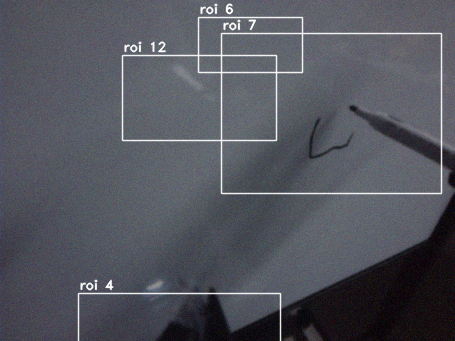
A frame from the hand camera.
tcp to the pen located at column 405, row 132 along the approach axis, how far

160 mm

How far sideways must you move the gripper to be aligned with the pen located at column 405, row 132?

135 mm right

